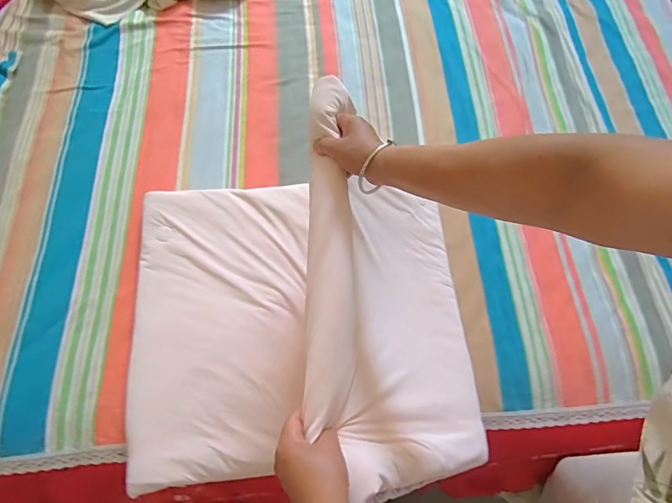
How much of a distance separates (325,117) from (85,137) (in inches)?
27.16

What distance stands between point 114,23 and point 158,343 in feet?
2.862

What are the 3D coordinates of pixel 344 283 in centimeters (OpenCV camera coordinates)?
(1.2, 4.1, 53.2)

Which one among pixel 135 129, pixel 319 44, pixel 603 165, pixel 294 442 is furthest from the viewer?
pixel 319 44

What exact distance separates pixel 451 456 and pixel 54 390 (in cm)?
69.3

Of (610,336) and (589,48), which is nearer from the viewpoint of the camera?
(610,336)

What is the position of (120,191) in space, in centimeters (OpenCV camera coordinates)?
(-46.9, -12.9, 92.1)

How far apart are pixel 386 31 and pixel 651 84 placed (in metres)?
0.669

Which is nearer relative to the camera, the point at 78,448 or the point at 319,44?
the point at 78,448

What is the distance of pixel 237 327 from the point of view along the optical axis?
0.742 meters

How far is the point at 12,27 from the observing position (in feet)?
3.554

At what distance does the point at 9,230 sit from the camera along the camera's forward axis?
0.865 metres

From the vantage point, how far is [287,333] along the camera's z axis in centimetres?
74.3

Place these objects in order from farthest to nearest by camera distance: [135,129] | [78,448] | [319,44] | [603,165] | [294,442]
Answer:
[319,44]
[135,129]
[78,448]
[294,442]
[603,165]

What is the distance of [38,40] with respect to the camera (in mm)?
1068

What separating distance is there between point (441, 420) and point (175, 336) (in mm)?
468

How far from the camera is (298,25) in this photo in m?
1.121

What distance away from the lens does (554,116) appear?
1003mm

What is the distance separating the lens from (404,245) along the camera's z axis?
2.319ft

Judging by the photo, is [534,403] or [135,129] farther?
[135,129]

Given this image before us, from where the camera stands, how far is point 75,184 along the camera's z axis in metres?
0.911

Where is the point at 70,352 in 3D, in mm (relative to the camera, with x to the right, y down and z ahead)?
(-491, 189, 774)

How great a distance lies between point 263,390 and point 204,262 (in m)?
0.269
